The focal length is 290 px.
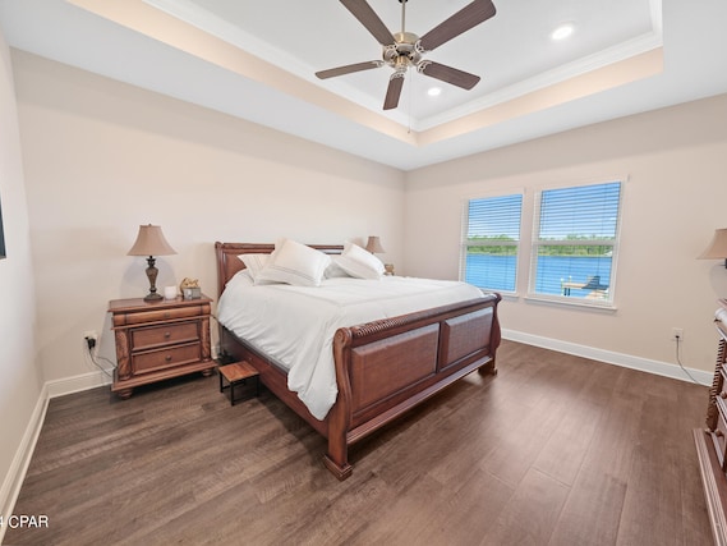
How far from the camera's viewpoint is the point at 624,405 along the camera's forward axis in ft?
7.68

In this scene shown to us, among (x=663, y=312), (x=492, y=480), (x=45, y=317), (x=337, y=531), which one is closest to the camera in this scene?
(x=337, y=531)

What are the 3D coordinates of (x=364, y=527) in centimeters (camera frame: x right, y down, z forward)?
(1, 116, 132)

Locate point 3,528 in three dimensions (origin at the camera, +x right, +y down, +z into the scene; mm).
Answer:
(-1539, 1091, 1255)

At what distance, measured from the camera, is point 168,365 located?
2534 mm

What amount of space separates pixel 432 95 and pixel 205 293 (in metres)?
3.35

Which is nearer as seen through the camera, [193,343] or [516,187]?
[193,343]

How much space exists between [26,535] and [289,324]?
1419 millimetres

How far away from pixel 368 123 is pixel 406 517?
3.59 meters

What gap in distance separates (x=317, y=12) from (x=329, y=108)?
895 millimetres

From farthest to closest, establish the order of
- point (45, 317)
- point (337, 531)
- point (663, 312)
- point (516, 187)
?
point (516, 187) → point (663, 312) → point (45, 317) → point (337, 531)

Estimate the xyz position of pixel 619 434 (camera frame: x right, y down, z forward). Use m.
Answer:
(1.76, 1.11, 1.98)

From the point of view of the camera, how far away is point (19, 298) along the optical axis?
6.19ft

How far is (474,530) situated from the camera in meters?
1.32

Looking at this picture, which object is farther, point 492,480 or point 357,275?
point 357,275

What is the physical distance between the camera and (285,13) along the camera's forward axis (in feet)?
7.20

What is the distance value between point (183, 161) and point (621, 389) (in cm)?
469

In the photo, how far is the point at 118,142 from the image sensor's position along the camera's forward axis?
257 cm

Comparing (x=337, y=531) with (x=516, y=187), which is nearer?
(x=337, y=531)

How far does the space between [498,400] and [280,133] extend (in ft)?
12.2

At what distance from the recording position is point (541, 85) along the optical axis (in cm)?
293

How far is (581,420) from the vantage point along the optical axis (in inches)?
84.7

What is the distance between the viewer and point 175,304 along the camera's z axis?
2.53 m
